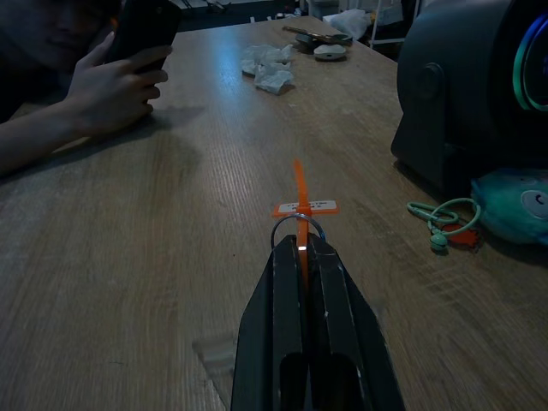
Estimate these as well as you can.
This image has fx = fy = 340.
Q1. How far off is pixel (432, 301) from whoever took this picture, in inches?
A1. about 9.1 inches

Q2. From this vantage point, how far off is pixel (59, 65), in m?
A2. about 0.574 metres

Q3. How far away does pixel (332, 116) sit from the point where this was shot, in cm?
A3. about 46.9 centimetres

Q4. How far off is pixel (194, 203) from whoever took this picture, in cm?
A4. about 33.8 centimetres

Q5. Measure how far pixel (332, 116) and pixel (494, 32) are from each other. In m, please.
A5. about 0.252 metres

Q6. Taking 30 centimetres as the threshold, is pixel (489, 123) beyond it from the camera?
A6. no

